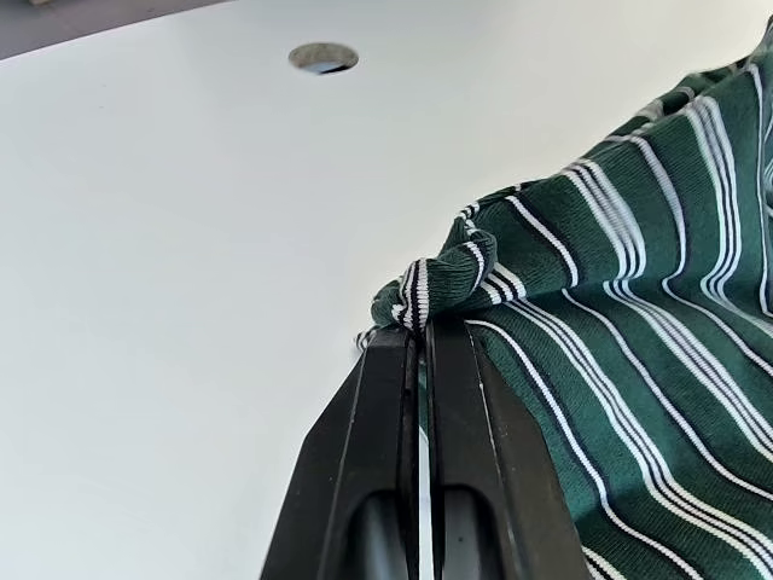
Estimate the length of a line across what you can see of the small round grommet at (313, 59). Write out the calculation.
Actual size: about 6.0 cm
Edges: (288, 59), (359, 59)
Size in the image = 359 - 288 = 71 px
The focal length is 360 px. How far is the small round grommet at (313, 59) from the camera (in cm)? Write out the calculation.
Distance = focal length * actual size / size in the image = 360 * 6.0 / 71 = 30.4 cm
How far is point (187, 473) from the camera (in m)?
0.134
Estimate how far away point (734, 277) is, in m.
0.141
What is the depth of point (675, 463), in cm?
11.0
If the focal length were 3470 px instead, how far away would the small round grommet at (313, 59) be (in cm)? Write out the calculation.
Distance = focal length * actual size / size in the image = 3470 * 6.0 / 71 = 293.2 cm
